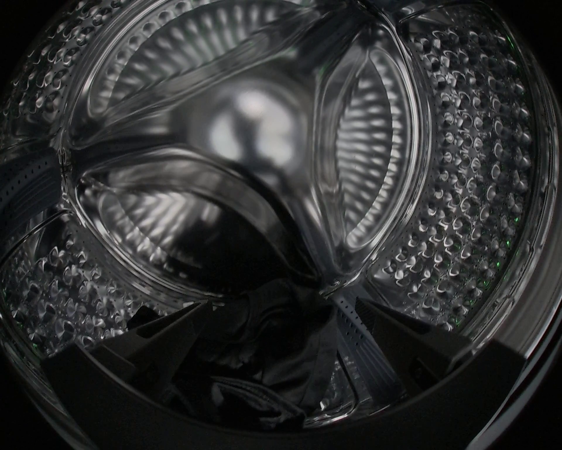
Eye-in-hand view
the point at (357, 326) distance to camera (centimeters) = 14.0
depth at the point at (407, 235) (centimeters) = 19.3
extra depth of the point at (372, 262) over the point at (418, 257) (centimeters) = 4.8
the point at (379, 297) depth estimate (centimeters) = 19.0
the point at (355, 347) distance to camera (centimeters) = 13.4
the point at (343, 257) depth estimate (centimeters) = 21.1
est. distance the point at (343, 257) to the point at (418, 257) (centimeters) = 11.6
